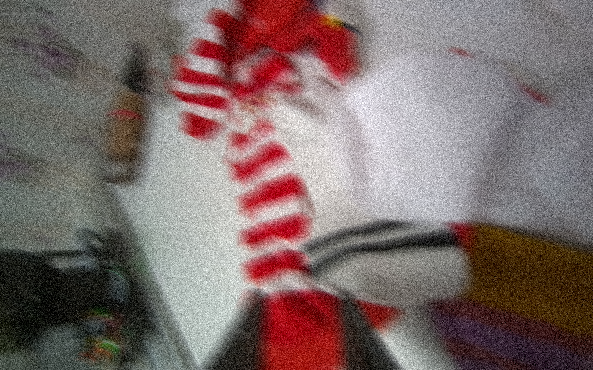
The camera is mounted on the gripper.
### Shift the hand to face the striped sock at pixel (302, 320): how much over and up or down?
Just 0.002 meters right and 0.052 meters down.

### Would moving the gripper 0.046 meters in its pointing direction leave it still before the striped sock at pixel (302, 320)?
No

